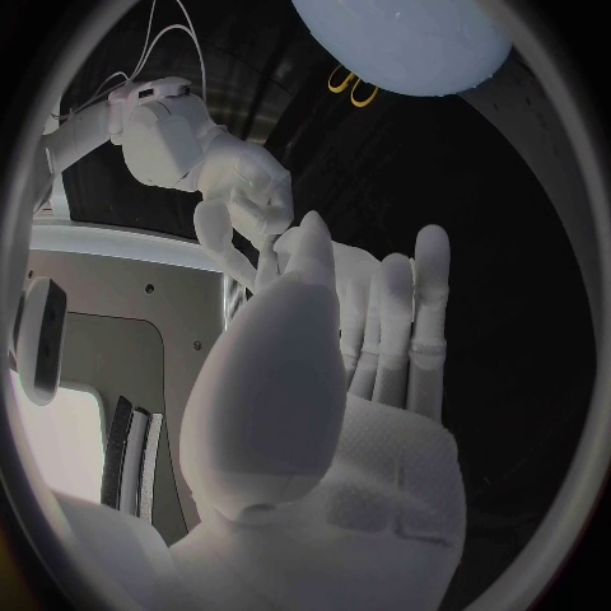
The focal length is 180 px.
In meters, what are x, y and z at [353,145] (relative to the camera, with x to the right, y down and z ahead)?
(0.216, -0.604, 0.658)

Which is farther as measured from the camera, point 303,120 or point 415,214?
point 303,120

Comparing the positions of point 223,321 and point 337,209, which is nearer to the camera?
point 337,209

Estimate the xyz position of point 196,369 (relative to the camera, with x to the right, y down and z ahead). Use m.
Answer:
(-0.831, 0.379, 1.112)

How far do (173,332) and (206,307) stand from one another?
322mm

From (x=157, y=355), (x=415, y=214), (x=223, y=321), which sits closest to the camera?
(x=415, y=214)

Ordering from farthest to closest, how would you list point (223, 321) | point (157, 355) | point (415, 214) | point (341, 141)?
point (223, 321), point (157, 355), point (341, 141), point (415, 214)

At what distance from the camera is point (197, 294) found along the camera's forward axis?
1.271 metres

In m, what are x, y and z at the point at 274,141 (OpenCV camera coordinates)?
(-0.223, -0.901, 0.961)

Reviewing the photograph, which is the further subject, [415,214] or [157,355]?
[157,355]

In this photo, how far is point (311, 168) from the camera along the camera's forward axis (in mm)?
891

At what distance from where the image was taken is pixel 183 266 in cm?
125.4

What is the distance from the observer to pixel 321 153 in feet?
2.693

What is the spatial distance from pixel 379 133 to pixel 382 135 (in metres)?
0.019

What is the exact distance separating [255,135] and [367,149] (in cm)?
76.6

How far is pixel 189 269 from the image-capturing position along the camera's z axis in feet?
4.200

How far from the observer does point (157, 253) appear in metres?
1.124

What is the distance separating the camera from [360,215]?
0.657 meters

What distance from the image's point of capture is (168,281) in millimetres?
1133

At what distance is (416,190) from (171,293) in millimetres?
1616

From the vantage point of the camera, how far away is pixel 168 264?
1171 millimetres

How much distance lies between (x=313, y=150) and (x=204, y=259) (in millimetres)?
1183

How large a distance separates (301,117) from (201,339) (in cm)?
145.0
